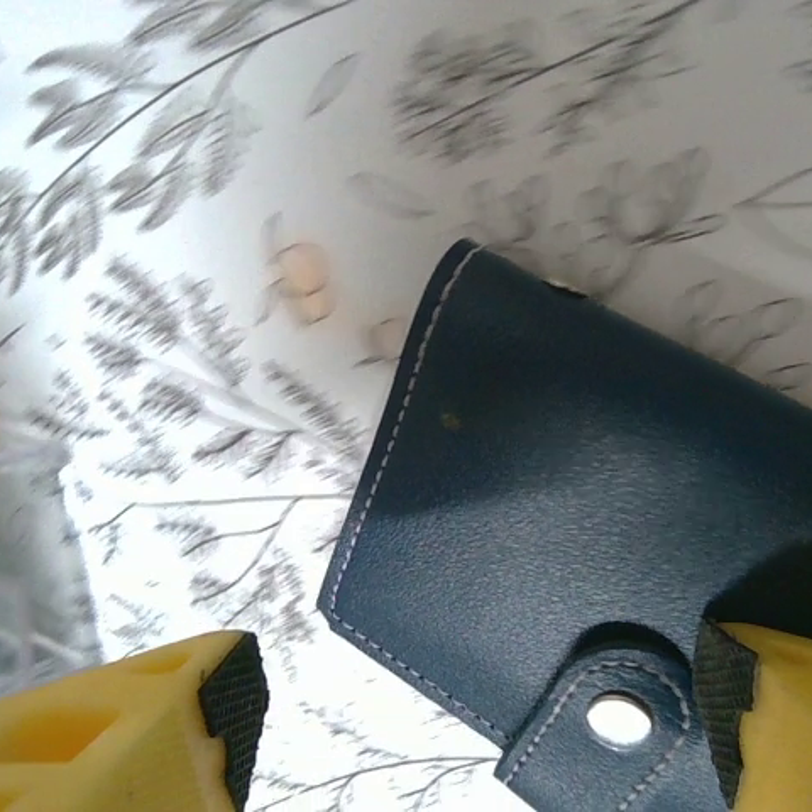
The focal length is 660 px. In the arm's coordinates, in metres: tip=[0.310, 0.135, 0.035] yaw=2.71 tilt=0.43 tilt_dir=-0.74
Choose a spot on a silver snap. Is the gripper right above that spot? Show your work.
Silver snap: at (616, 718)
Spot straight below the gripper: (505, 619)
Error right in the picture ~ 0.018 m
Error up in the picture ~ -0.012 m
Picture right, in the arm's axes = (cos(yaw), sin(yaw)) = (cos(2.71), sin(2.71)) = (-0.908, 0.418)
Picture up, in the arm's axes = (-sin(yaw), cos(yaw)) = (-0.418, -0.908)
Move = error right * picture right + error up * picture up = 0.018 * (-0.908, 0.418) + (-0.012) * (-0.418, -0.908) = (-0.011, 0.018) m
New position = tip + move = (0.310, 0.135) + (-0.011, 0.018) = (0.299, 0.153) m
Distance to move = sqrt((-0.011)**2 + 0.018**2) = 0.021 m
Lined up (within 0.02 m)? 0.021 >= 0.02, so no
